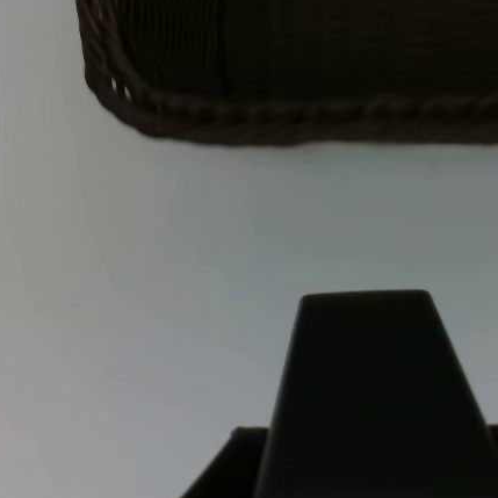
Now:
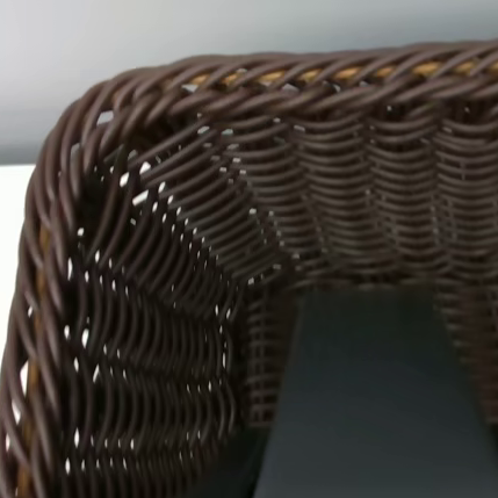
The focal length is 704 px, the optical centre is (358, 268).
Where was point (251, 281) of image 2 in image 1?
out of view
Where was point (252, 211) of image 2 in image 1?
out of view
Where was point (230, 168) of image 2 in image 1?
out of view
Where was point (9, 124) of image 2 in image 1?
out of view
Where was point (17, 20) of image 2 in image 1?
out of view
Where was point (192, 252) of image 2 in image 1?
out of view
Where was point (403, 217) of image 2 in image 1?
out of view
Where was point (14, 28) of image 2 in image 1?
out of view
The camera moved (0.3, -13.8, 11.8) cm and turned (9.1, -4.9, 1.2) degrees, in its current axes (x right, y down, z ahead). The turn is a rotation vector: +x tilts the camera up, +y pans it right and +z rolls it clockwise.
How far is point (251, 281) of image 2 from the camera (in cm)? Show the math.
Match in image 1: out of view, so can't triangulate
Depth: about 27.0 cm
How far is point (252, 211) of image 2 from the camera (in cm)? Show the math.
Match in image 1: out of view, so can't triangulate
Depth: about 24.4 cm
